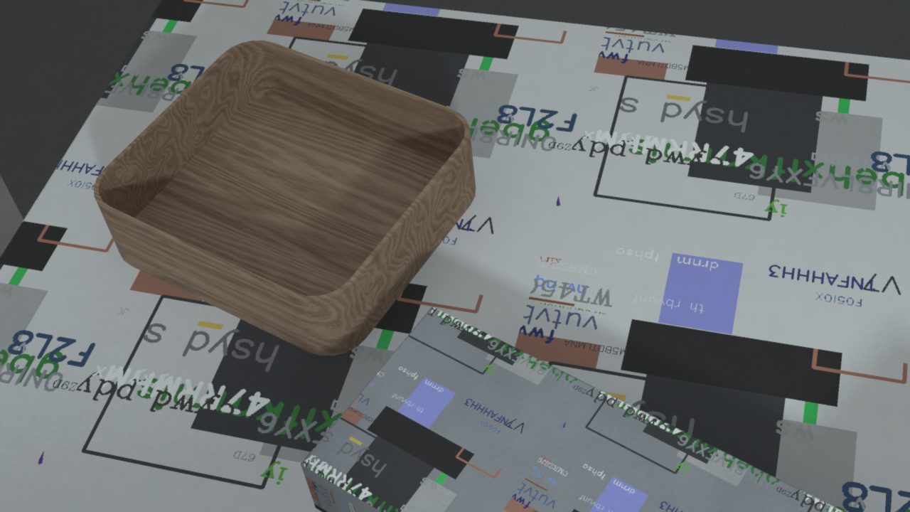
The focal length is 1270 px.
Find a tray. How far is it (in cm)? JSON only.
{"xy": [290, 193], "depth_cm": 56.8}
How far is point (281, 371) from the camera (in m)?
0.510
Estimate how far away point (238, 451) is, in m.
0.488
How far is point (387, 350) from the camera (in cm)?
51.3
